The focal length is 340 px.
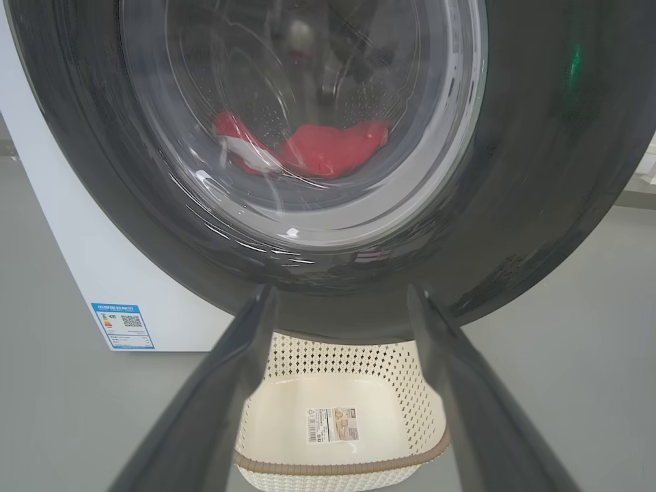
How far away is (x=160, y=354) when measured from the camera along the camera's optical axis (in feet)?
1.83

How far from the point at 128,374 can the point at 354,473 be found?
1.277ft

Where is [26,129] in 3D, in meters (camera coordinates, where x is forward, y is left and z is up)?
(0.340, 0.305, 0.118)

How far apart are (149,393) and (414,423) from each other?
0.41 metres

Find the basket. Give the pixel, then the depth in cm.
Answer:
(411, 410), 51.9 cm

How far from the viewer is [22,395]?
1.524 feet

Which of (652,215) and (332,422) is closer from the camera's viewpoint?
(332,422)

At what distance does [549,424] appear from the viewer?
1.874 ft

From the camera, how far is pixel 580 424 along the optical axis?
58.0 centimetres

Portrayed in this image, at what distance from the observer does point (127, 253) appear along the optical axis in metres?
0.46

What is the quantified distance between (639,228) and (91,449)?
1.84 meters

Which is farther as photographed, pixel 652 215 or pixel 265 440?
pixel 652 215

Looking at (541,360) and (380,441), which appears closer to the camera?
(380,441)

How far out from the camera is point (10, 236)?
711mm

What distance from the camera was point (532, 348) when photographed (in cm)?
72.0

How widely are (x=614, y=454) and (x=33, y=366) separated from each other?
1.00 meters

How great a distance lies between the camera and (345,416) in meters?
0.53

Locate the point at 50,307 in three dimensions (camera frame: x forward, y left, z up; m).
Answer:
(0.589, 0.492, -0.110)
